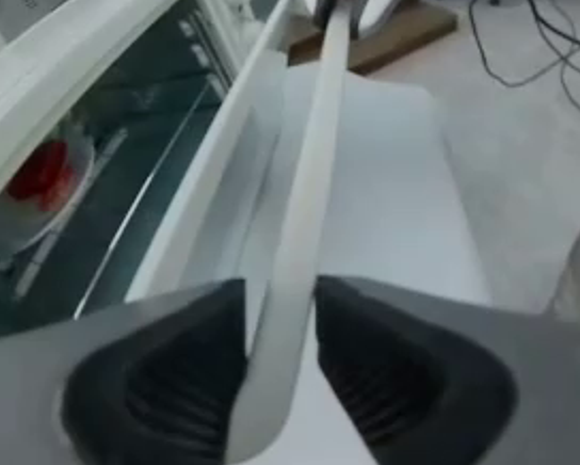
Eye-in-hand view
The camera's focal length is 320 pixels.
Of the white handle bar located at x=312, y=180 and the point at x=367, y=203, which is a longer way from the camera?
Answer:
The more distant is the point at x=367, y=203.
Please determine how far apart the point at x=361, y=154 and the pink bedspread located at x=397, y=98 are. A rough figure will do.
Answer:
This image doesn't seem to have a pink bedspread in it.
